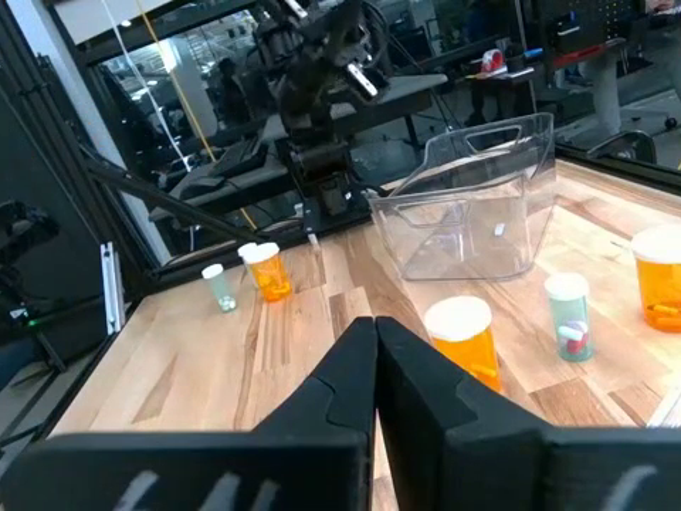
Tell me the distance between the camera and pixel (334, 168). Tell me briefly.
=> Somewhere near 29.1 inches.
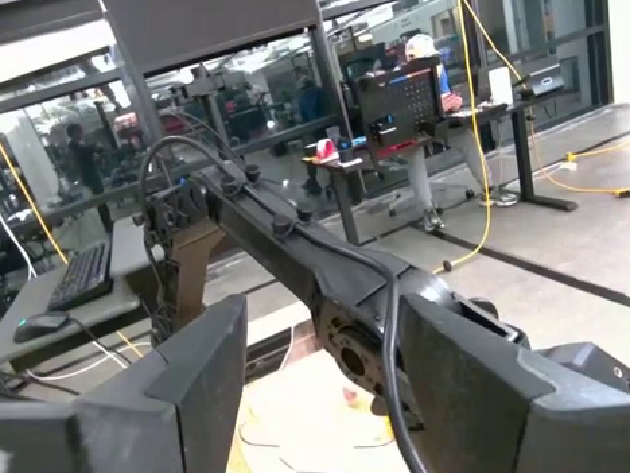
Tell me the distance between the camera and pixel (183, 334). Tell me briefly.
=> Somewhere near 3.1 inches.
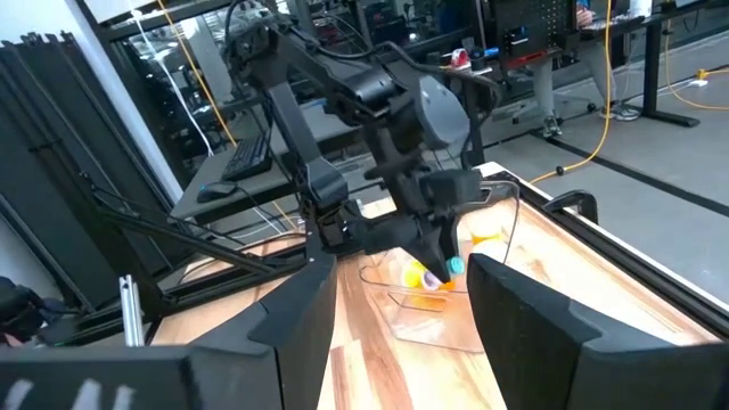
Tell me the distance between the camera and pixel (41, 32). Tell me briefly.
=> Somewhere near 99.0 inches.
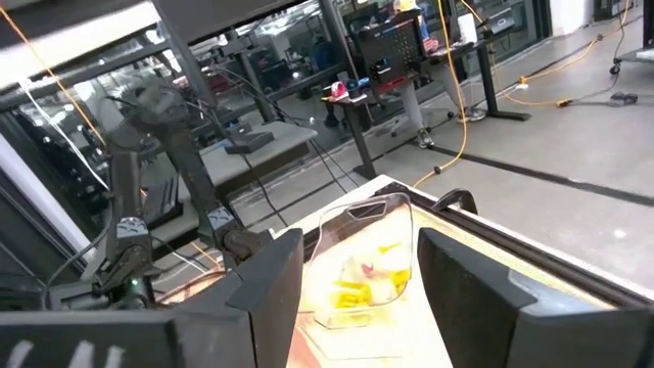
Tell me the distance between the camera and pixel (136, 225). Tell me briefly.
=> Somewhere near 20.0 inches.
